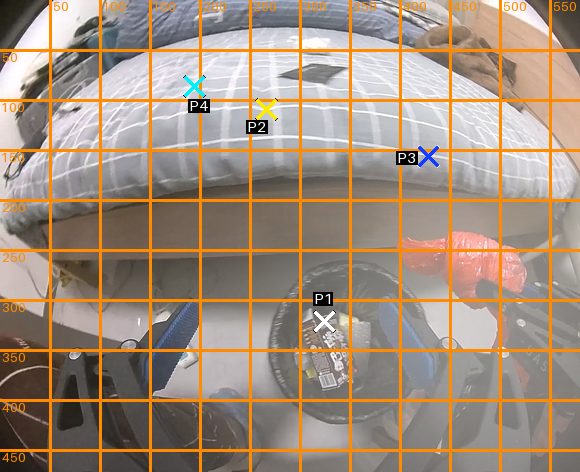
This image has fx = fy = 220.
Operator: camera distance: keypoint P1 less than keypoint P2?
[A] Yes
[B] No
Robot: B
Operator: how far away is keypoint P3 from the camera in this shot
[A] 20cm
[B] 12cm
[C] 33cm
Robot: A
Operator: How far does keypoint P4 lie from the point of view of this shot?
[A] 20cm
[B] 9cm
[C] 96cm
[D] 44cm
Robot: A
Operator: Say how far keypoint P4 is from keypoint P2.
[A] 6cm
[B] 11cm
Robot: B
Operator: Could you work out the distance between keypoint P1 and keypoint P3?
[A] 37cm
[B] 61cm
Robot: A
